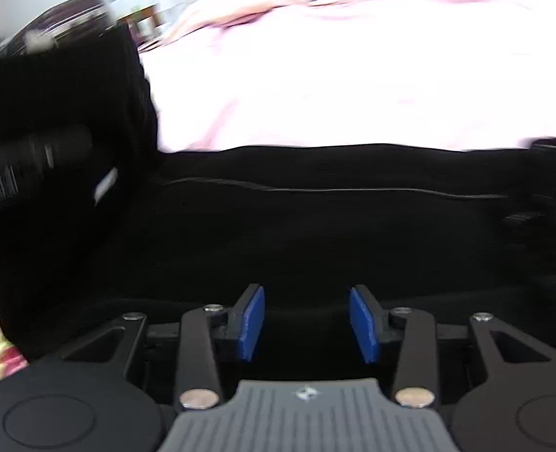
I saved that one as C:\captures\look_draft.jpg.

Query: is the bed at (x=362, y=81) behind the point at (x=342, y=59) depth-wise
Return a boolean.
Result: False
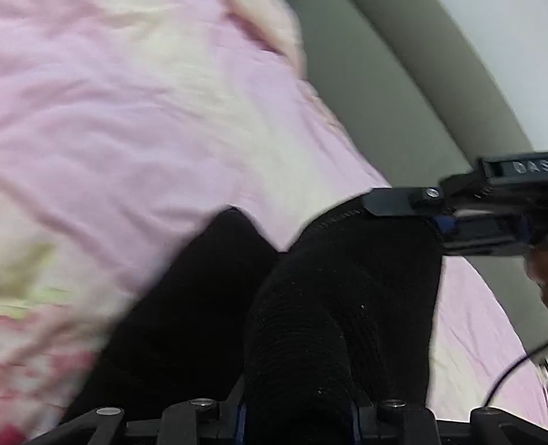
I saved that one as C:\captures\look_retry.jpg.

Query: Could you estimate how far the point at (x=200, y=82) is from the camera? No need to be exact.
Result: Along the camera's viewing axis, the point at (x=200, y=82) is 53 centimeters out.
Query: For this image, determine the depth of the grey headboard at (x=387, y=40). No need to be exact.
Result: In camera coordinates, the grey headboard at (x=387, y=40) has a depth of 115 centimeters.
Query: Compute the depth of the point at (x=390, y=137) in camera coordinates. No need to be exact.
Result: The distance between the lens and the point at (x=390, y=137) is 117 centimeters.
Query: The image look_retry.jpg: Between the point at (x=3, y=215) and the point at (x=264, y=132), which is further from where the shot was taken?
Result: Seen from the camera, of the point at (x=264, y=132) and the point at (x=3, y=215) the further one is the point at (x=264, y=132).
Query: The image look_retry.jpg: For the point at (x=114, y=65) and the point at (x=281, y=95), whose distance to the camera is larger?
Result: Of the point at (x=114, y=65) and the point at (x=281, y=95), the one sitting further away is the point at (x=281, y=95).
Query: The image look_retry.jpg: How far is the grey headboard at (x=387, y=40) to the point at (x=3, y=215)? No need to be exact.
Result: The straight-line distance between the grey headboard at (x=387, y=40) and the point at (x=3, y=215) is 117 centimeters.
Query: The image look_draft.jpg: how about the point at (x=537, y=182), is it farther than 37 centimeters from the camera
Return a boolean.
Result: False
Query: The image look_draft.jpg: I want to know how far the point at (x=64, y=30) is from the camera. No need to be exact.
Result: From where the picture was taken, the point at (x=64, y=30) is about 133 centimeters away.
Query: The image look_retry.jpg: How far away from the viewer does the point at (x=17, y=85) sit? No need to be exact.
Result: The distance from the camera to the point at (x=17, y=85) comes out to 27 centimeters.
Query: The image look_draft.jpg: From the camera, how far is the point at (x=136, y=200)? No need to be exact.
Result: The point at (x=136, y=200) is at a depth of 27 centimeters.
